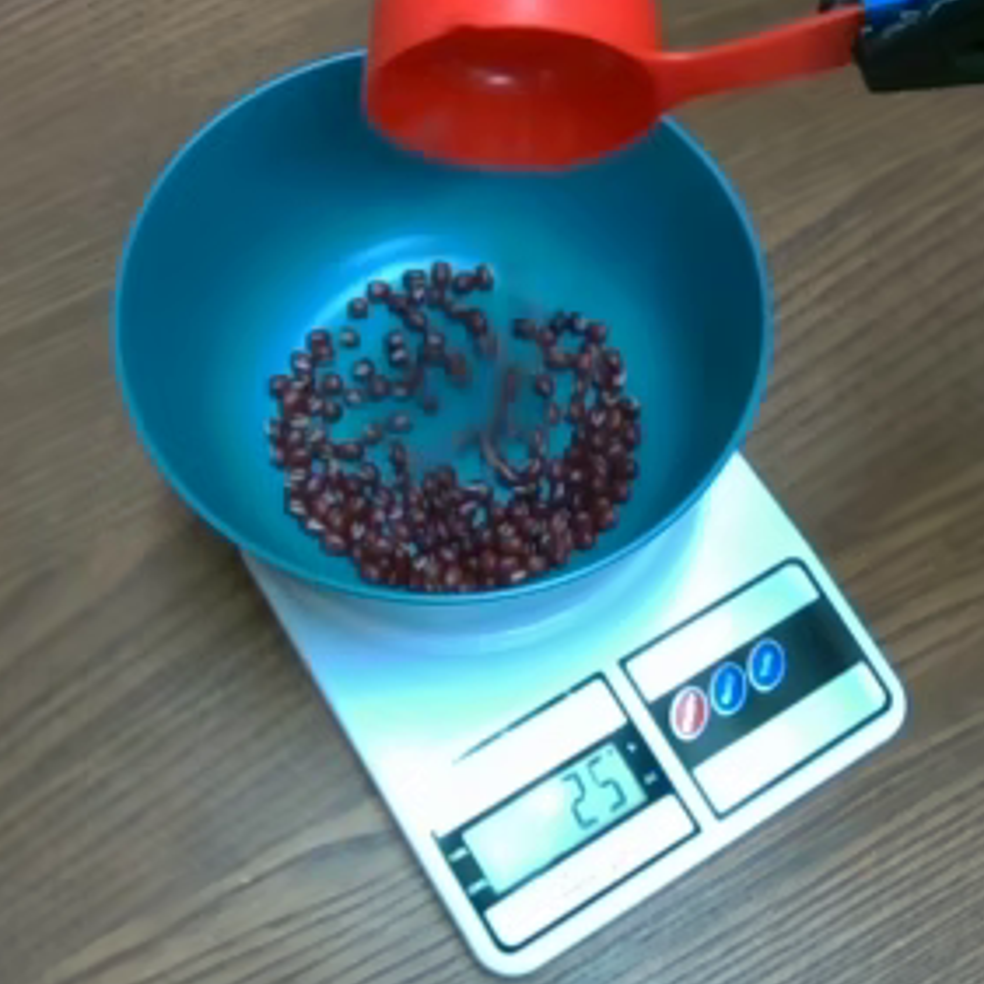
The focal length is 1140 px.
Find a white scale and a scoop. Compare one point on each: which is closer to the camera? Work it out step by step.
White scale: pixel (593, 719), depth ~ 33.7 cm
Scoop: pixel (523, 75), depth ~ 24.1 cm
Compare the depths: 24.1 < 33.7
Answer: scoop
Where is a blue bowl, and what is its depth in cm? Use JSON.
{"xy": [299, 208], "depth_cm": 33.7}
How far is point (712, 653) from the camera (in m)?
0.346
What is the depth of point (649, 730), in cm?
33.8
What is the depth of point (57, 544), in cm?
37.2
